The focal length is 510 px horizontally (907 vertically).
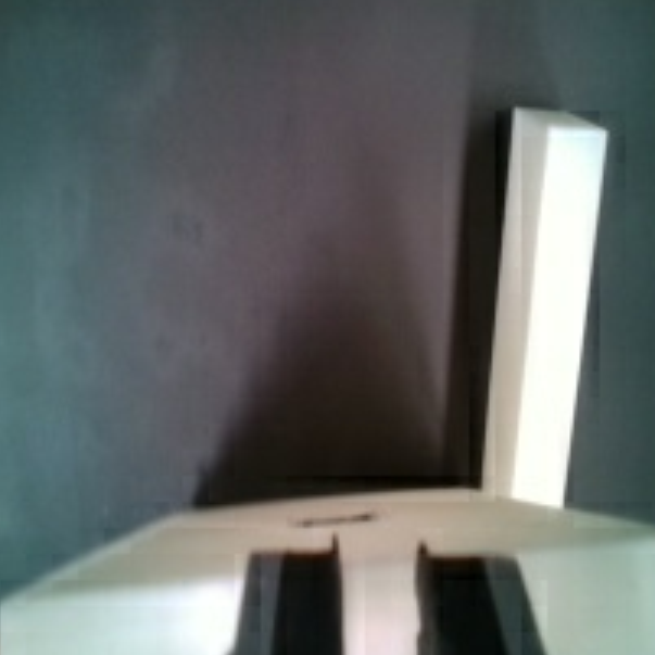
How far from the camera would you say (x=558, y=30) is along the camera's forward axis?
7.49 inches

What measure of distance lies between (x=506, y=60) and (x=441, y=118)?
2.7 cm

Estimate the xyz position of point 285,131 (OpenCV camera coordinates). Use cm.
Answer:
(-1.6, -4.1, 19.3)

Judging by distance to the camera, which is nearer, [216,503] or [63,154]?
[63,154]

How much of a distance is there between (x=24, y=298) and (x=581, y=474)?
234 mm

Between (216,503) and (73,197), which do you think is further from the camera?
(216,503)

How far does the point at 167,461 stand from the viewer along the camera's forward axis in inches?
8.53

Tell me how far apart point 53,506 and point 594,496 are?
0.234 metres

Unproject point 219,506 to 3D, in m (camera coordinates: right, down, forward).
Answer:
(-0.046, 0.043, 0.222)

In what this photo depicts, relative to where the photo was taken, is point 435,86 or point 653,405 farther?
point 653,405

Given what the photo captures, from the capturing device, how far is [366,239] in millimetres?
202

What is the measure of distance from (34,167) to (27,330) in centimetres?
3.7

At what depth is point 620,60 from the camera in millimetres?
193

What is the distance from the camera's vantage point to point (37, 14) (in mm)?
182

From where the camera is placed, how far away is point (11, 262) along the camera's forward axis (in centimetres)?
19.8

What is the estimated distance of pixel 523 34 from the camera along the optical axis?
0.190 meters

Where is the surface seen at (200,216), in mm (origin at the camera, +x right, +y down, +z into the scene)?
(-48, -24, 198)

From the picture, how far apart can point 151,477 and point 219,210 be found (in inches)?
2.80

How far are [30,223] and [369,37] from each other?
0.432 feet

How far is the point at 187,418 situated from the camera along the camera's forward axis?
213mm

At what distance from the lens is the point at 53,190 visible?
0.637ft
